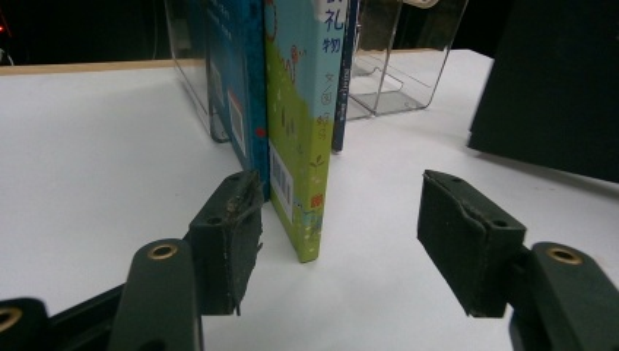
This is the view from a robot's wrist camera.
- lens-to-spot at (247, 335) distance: 13.3 centimeters
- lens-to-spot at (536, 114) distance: 24.5 centimeters
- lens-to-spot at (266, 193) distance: 19.6 centimeters
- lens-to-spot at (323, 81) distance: 10.4 centimeters
